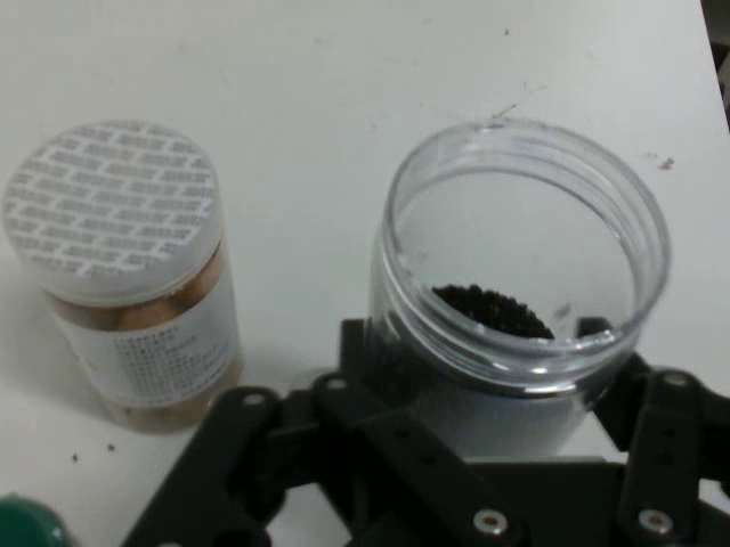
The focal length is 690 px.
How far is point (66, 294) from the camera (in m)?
0.206
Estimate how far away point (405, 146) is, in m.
0.400
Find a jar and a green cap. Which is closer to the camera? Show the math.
Jar: pixel (112, 219), depth ≈ 21.0 cm
Green cap: pixel (29, 524), depth ≈ 17.4 cm
Depths: 17.4 < 21.0
Closer: green cap
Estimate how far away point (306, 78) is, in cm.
42.5
